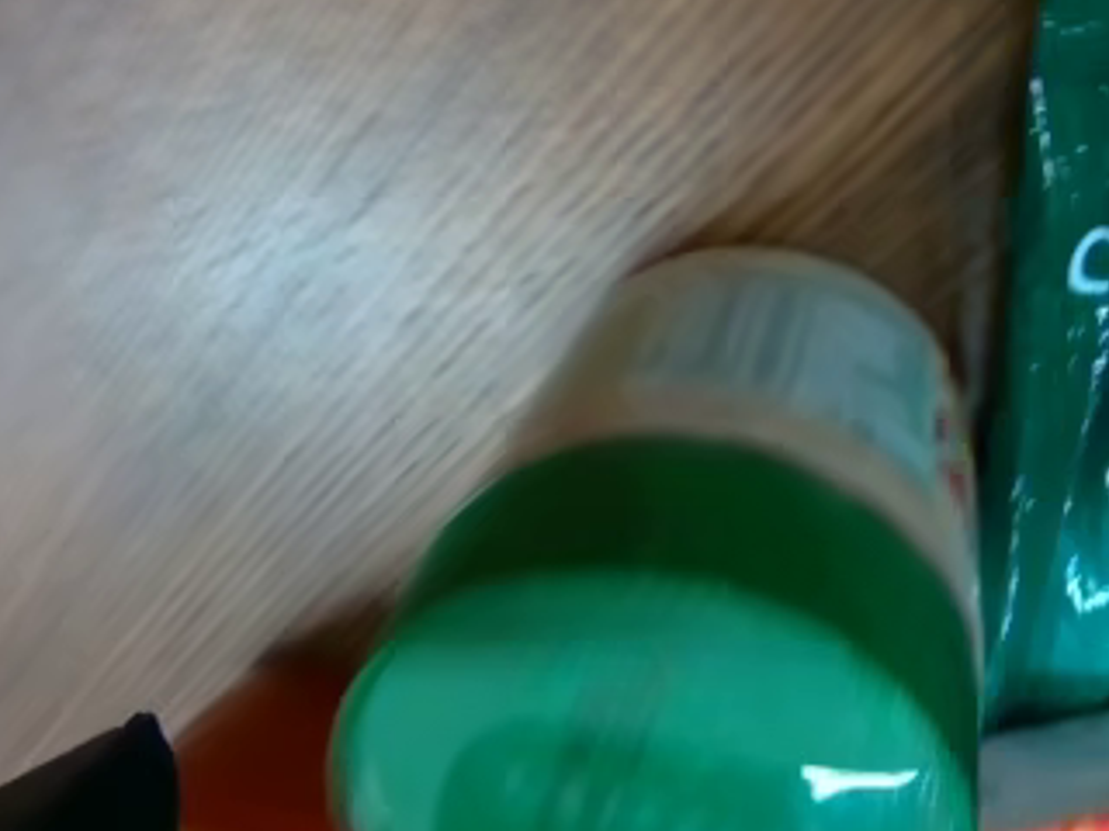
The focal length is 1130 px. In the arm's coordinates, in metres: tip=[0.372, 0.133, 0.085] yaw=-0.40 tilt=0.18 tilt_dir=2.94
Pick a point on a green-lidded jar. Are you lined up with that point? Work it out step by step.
Green-lidded jar: pixel (653, 735)
Going straight down, the gripper lands at: (737, 695)
Gap right in the image ≈ -0.009 m
Gap up in the image ≈ -0.005 m
Image right, in the arm's axes = (cos(yaw), sin(yaw)) = (cos(-0.40), sin(-0.40)) = (0.921, -0.389)
Image up, in the arm's axes = (-sin(yaw), cos(yaw)) = (0.389, 0.921)
Move = gap right * image right + gap up * image up = -0.009 * (0.921, -0.389) + (-0.005) * (0.389, 0.921) = (-0.010, -0.001) m
New position = tip + move = (0.372, 0.133) + (-0.010, -0.001) = (0.362, 0.132) m
Length of the move = sqrt((-0.010)^2 + (-0.001)^2) = 0.010 m
Lined up (within 0.02 m)? 0.010 < 0.02, so yes
